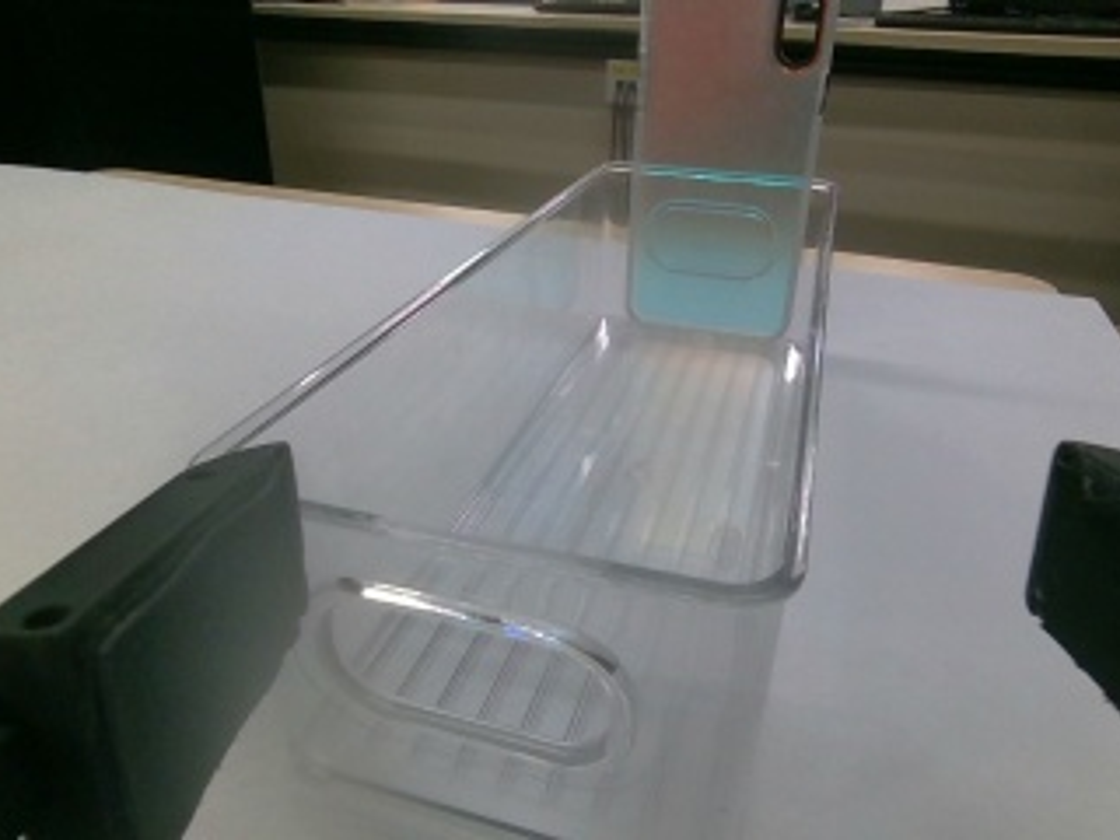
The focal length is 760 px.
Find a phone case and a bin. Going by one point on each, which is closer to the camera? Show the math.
Phone case: pixel (726, 159), depth: about 31.2 cm
Bin: pixel (593, 474), depth: about 25.4 cm
Compare the depths: 25.4 < 31.2
Answer: bin
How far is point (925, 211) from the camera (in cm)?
144.5
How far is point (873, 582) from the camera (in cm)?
21.1
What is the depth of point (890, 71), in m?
1.026
